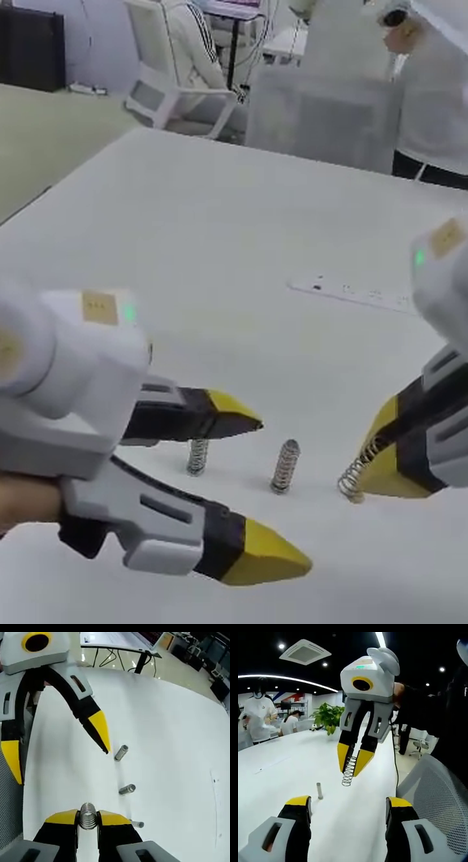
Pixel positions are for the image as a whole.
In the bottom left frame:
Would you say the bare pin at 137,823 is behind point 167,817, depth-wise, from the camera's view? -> no
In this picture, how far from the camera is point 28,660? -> 0.097 metres
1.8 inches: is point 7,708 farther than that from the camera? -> yes
